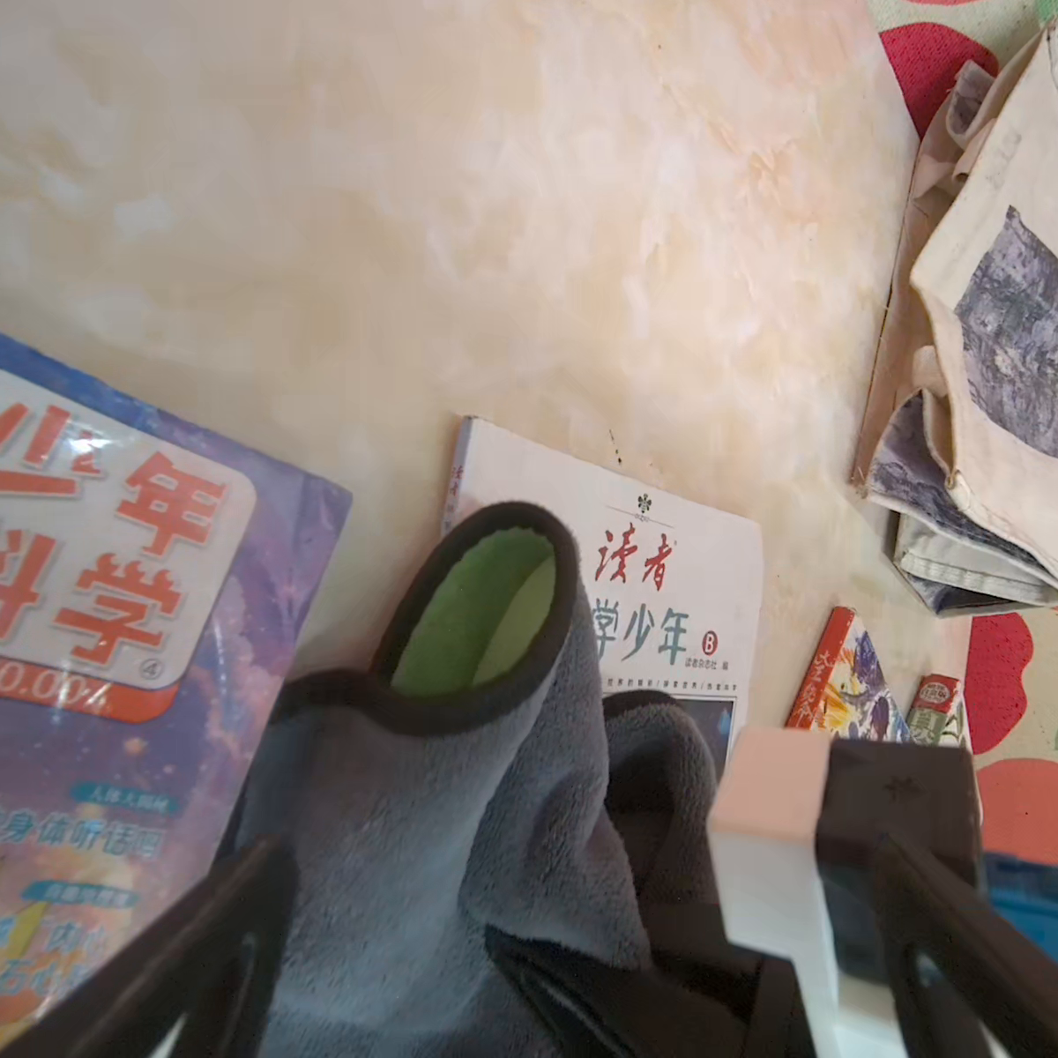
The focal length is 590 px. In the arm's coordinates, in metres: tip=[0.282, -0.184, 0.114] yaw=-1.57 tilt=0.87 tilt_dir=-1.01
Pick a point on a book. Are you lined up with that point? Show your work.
Book: pixel (672, 556)
Spot straight below the gripper: (330, 700)
Offset right in the picture: about 0.154 m
Offset up in the picture: about 0.026 m
Picture right, in the arm's axes = (cos(yaw), sin(yaw)) = (cos(-1.57), sin(-1.57)) = (0.001, -1.000)
Picture up, in the arm's axes = (-sin(yaw), cos(yaw)) = (1.000, 0.001)
Move = offset right * picture right + offset up * picture up = 0.154 * (0.001, -1.000) + 0.026 * (1.000, 0.001) = (0.026, -0.154) m
New position = tip + move = (0.282, -0.184) + (0.026, -0.154) = (0.308, -0.338) m
Distance to move = sqrt(0.026^2 + (-0.154)^2) = 0.156 m
Lined up (within 0.02 m)? 0.156 >= 0.02, so no
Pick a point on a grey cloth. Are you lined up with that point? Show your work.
Grey cloth: pixel (448, 835)
Spot straight below the gripper: (330, 700)
Offset right in the picture: about 0.010 m
Offset up in the picture: about -0.023 m
Picture right, in the arm's axes = (cos(yaw), sin(yaw)) = (cos(-1.57), sin(-1.57)) = (0.001, -1.000)
Picture up, in the arm's axes = (-sin(yaw), cos(yaw)) = (1.000, 0.001)
Move = offset right * picture right + offset up * picture up = 0.010 * (0.001, -1.000) + (-0.023) * (1.000, 0.001) = (-0.023, -0.010) m
New position = tip + move = (0.282, -0.184) + (-0.023, -0.010) = (0.259, -0.194) m
Distance to move = sqrt((-0.023)^2 + (-0.010)^2) = 0.025 m
Lined up (within 0.02 m)? 0.025 >= 0.02, so no
